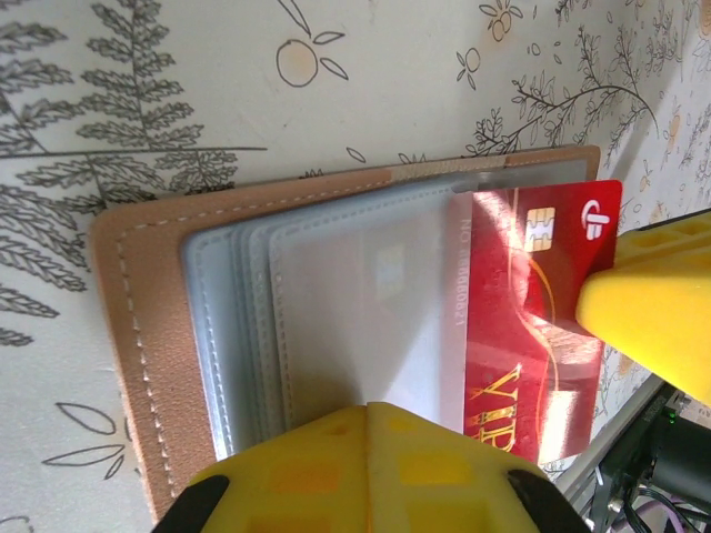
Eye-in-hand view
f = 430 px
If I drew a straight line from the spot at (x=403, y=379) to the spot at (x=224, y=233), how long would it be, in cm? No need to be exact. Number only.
5

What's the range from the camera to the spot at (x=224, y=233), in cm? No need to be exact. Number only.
7

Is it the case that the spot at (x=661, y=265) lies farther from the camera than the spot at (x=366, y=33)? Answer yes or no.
yes

